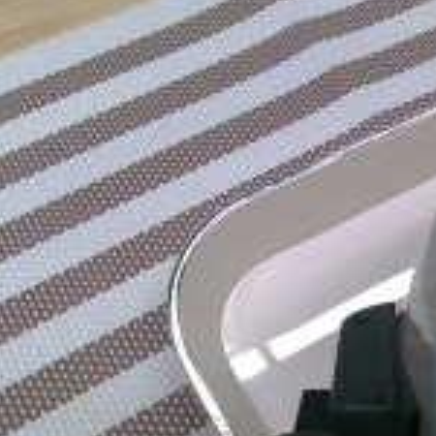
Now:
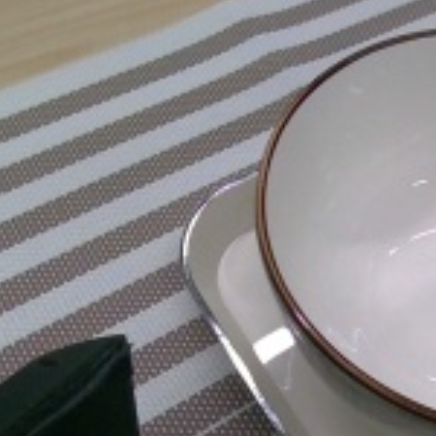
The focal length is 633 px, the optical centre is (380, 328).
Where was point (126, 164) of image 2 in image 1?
[108, 170]
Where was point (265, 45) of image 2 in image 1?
[296, 13]
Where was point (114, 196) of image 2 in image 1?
[90, 213]
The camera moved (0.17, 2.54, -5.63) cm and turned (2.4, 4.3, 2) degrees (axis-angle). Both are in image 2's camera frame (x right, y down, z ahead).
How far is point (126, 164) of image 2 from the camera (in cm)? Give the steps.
In image 1: (108, 170)
Lens distortion: small
Without the rotation = (108, 170) rotated by (-2.4, -4.3, -2) degrees = (48, 203)
Shift in x = 48 - 126 = -78 px
Pixels from centre = 48 - 380 = -332 px
Depth = (focal length * move right - pixels from centre * move ahead) / shift = (633 * 0.17 - (-332) * (-5.63)) / (-78) = (107.61 - 1869.16) / (-78) = -1761.55 / (-78) = 22.6 cm
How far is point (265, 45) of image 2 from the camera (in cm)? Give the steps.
In image 1: (296, 13)
Lens distortion: small
Without the rotation = (296, 13) rotated by (-2.4, -4.3, -2) degrees = (239, 45)
Shift in x = 239 - 265 = -26 px
Pixels from centre = 239 - 380 = -141 px
Depth = (focal length * move right - pixels from centre * move ahead) / shift = (633 * 0.17 - (-141) * (-5.63)) / (-26) = (107.61 - 793.83) / (-26) = -686.22 / (-26) = 26.4 cm
